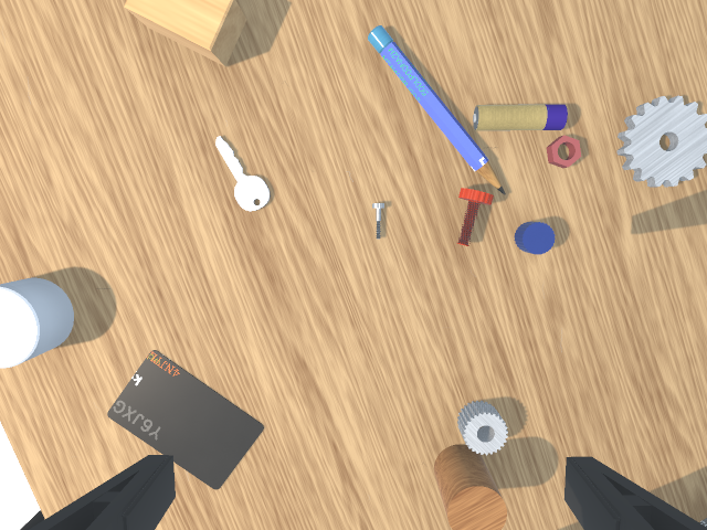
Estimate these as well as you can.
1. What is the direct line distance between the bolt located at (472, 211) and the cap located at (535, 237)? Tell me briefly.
Around 0.04 m.
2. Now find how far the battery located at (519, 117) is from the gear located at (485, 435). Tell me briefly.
0.19 m
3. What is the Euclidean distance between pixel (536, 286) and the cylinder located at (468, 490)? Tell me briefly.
Straight line: 0.12 m.
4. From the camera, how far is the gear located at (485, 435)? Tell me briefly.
I'd say 0.31 m.
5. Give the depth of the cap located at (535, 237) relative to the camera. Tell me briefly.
Close to 0.29 m.
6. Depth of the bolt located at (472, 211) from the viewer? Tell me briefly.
Looks like 0.29 m.
